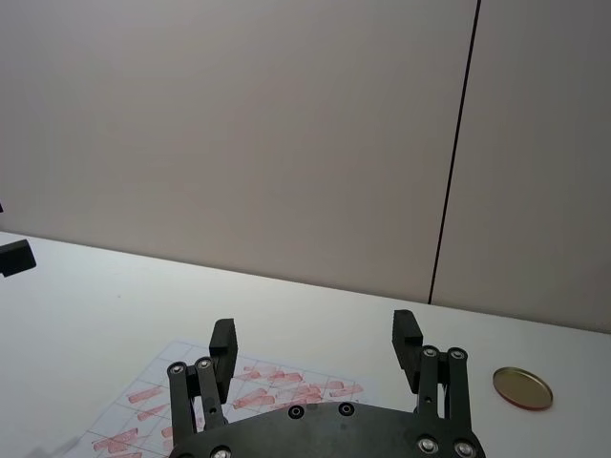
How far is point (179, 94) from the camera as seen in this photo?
1.985 feet

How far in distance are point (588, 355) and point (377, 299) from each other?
29.4cm

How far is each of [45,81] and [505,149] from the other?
770 mm

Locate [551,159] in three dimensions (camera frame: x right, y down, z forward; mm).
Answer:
(321, -90, 483)

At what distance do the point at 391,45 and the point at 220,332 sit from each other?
46.3cm

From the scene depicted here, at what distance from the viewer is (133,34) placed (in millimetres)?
589

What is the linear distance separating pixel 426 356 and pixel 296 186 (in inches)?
18.89

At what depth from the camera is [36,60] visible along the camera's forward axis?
0.66 meters

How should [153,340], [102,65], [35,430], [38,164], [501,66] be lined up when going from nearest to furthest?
[35,430] → [501,66] → [153,340] → [102,65] → [38,164]

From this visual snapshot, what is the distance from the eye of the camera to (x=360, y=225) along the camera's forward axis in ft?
1.95

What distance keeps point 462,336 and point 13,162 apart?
2.972ft

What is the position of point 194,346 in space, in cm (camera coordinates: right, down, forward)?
(-15.3, 16.4, 52.2)

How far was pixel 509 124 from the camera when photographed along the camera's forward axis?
48.3cm

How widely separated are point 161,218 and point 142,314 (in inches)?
7.80

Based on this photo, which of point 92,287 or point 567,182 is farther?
point 92,287

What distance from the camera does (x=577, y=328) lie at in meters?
0.55

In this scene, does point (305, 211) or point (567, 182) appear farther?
point (305, 211)

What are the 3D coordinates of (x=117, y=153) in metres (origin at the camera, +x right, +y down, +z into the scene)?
(-0.339, -0.138, 0.681)

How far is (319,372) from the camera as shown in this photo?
48.2 centimetres

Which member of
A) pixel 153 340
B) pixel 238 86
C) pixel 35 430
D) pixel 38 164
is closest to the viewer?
pixel 35 430

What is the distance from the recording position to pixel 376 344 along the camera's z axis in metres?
0.53

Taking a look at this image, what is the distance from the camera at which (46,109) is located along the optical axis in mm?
692

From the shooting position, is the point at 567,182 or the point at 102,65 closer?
the point at 567,182
